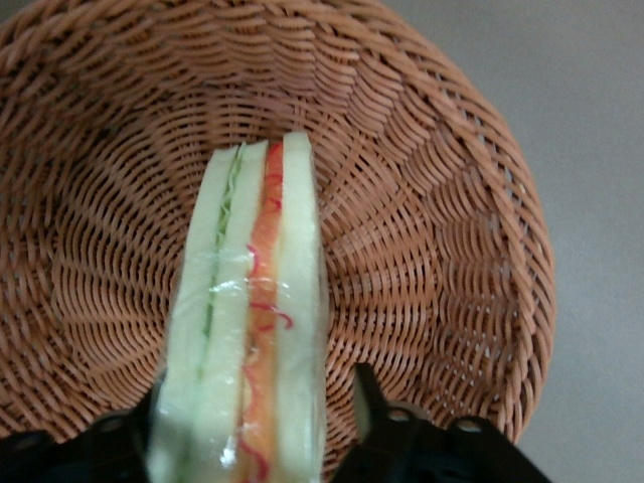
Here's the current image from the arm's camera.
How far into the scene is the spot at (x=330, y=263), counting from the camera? 20 centimetres
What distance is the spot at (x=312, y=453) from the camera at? 12 centimetres
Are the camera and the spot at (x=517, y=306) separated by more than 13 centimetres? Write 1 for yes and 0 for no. 1
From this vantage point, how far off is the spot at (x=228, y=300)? 13 centimetres
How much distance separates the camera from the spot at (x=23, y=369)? 21 centimetres
